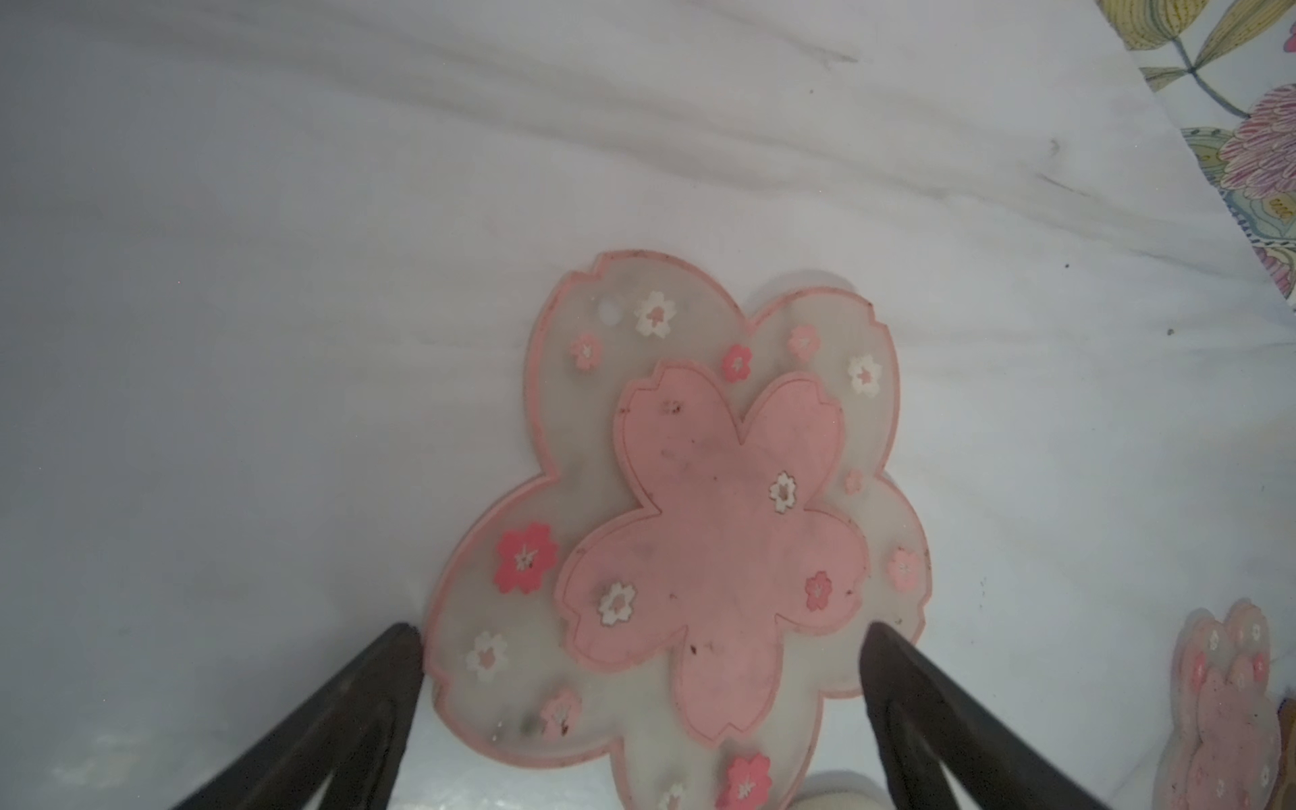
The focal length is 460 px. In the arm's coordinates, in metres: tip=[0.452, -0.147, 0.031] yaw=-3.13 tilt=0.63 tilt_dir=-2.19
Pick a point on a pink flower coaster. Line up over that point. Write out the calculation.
Pink flower coaster: at (659, 600)
Spot straight below the gripper: (604, 614)
Error right in the image ~ 0.015 m
Error up in the image ~ 0.002 m
Image right, in the arm's axes = (cos(yaw), sin(yaw)) = (cos(-3.13), sin(-3.13)) = (-1.000, -0.012)
Image up, in the arm's axes = (-sin(yaw), cos(yaw)) = (0.012, -1.000)
Move = error right * image right + error up * image up = 0.015 * (-1.000, -0.012) + 0.002 * (0.012, -1.000) = (-0.015, -0.002) m
New position = tip + move = (0.452, -0.147) + (-0.015, -0.002) = (0.437, -0.149) m
Length of the move = sqrt((-0.015)**2 + (-0.002)**2) = 0.015 m
Lined up before moving (within 0.02 m)? 0.015 < 0.02, so yes
